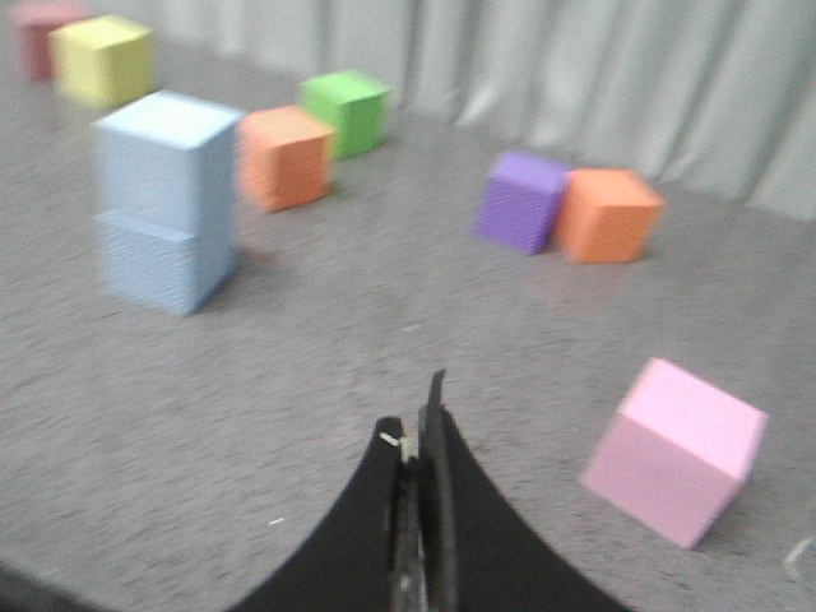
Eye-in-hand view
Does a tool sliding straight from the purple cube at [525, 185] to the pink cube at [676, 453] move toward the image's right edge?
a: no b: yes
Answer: b: yes
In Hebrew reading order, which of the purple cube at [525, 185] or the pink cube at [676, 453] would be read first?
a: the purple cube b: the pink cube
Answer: b: the pink cube
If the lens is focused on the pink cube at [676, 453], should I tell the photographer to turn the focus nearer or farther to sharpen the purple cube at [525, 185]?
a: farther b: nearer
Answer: a: farther
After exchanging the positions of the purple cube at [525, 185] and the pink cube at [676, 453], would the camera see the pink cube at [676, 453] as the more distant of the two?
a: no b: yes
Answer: b: yes
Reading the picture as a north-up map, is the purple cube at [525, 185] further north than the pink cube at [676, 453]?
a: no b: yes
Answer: b: yes
